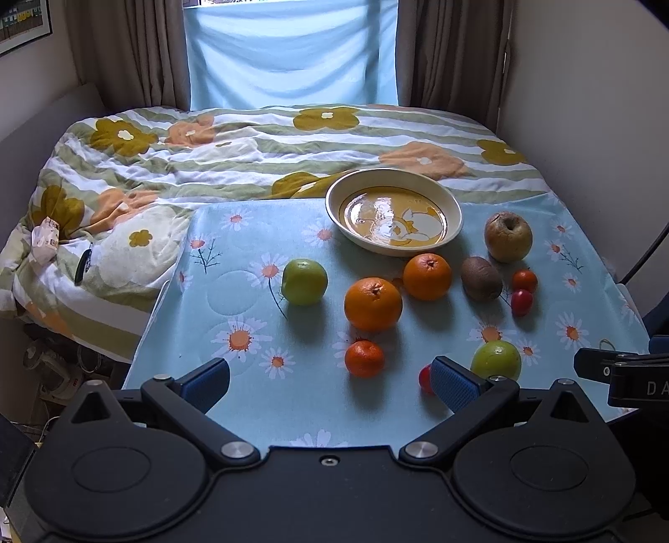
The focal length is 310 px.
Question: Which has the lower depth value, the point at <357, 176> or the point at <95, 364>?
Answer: the point at <357, 176>

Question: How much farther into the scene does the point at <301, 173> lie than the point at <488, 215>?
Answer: 41.5 cm

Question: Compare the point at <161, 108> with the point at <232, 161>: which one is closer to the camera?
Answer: the point at <232, 161>

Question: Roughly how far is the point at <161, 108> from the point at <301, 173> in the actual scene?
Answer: 103.7 cm

